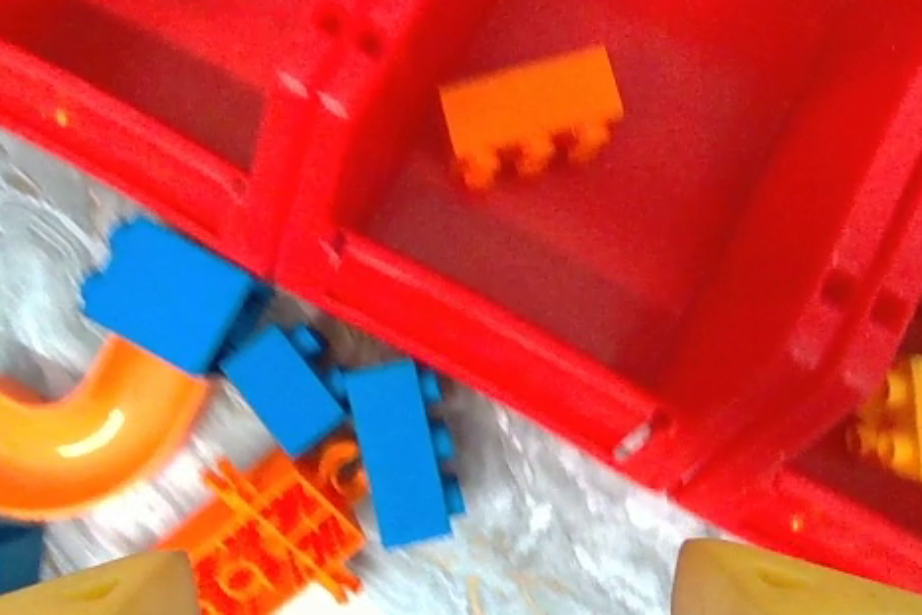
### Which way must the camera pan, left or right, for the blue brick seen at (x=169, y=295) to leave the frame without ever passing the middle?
right

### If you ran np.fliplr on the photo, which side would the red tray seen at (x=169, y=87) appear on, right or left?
right

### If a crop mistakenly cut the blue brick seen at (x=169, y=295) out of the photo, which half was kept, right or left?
right

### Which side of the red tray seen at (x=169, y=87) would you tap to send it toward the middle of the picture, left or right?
left

